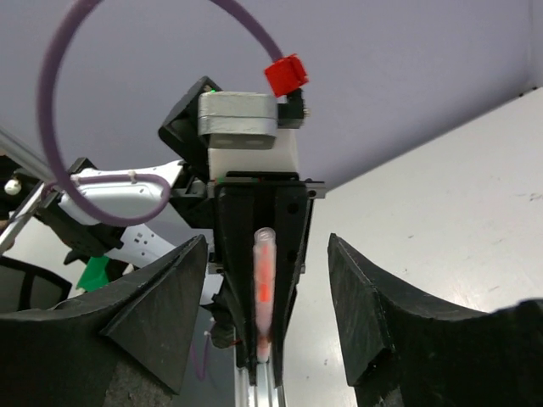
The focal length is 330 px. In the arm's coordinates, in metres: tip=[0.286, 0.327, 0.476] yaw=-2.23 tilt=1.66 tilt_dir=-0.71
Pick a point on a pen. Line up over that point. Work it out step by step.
Pen: at (265, 288)
Spot straight below the gripper: below the image
Gap right in the image ≈ -0.021 m
Gap up in the image ≈ 0.001 m
Image right, in the arm's axes = (cos(yaw), sin(yaw)) = (cos(-2.23), sin(-2.23)) = (-0.612, -0.790)
Image up, in the arm's axes = (-sin(yaw), cos(yaw)) = (0.790, -0.612)
Move = gap right · image right + gap up · image up = -0.021 · (-0.612, -0.790) + 0.001 · (0.790, -0.612) = (0.014, 0.016) m
Goal = tip + move = (0.286, 0.327) + (0.014, 0.016) = (0.300, 0.343) m
Distance to move = √(0.014² + 0.016²) = 0.021 m
Lined up before moving (within 0.02 m)? 0.021 ≥ 0.02, so no
